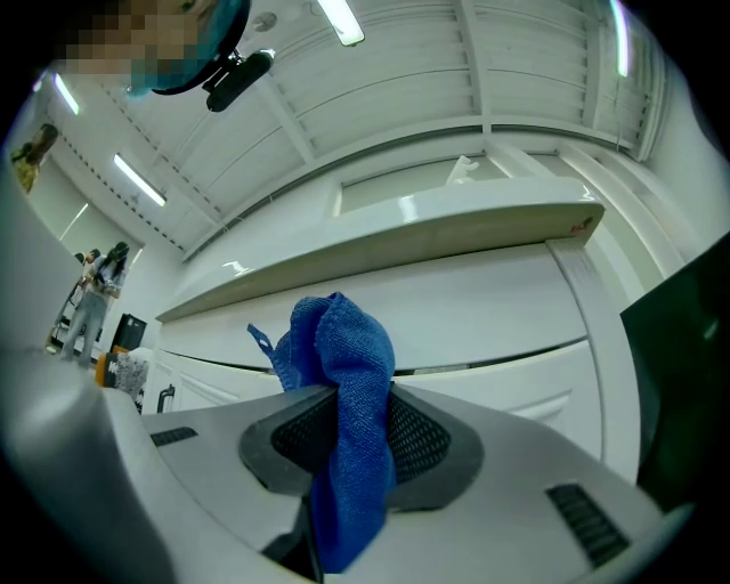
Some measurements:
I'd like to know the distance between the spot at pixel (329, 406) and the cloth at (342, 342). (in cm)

3.6 cm

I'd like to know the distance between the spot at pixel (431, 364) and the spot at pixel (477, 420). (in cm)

5.7 cm

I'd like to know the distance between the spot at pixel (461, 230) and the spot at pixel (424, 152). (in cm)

196.8 cm

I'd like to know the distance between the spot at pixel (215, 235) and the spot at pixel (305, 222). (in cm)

245.5 cm

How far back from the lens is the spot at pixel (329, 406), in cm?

8.2 cm

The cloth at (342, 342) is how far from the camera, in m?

0.095 m

